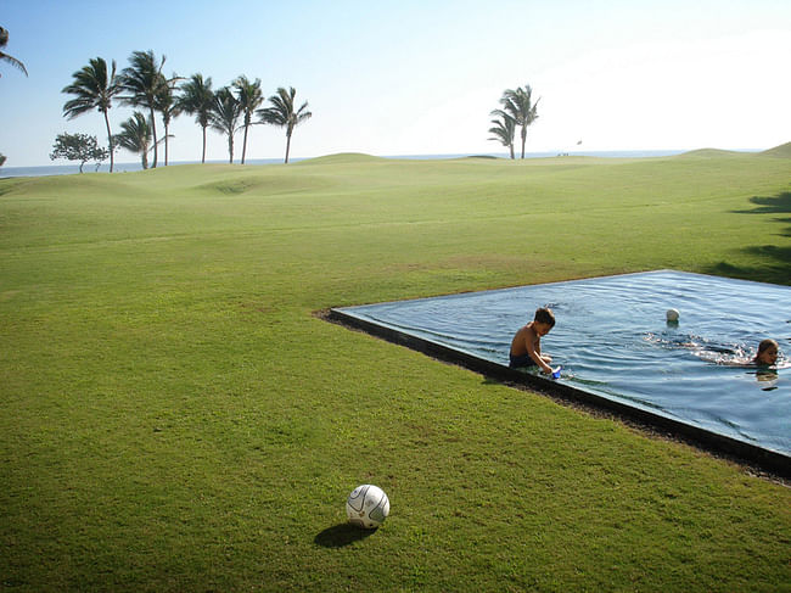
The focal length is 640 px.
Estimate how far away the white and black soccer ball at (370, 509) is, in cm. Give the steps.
Opposite edges: (345, 506), (390, 506)
Real span ~ 26.3 cm
Span in pixels = 390 - 345 = 45 px
Distance from the camera = focal length * real span / span in pixels = 640 * 26.3 / 45 = 374.0 cm
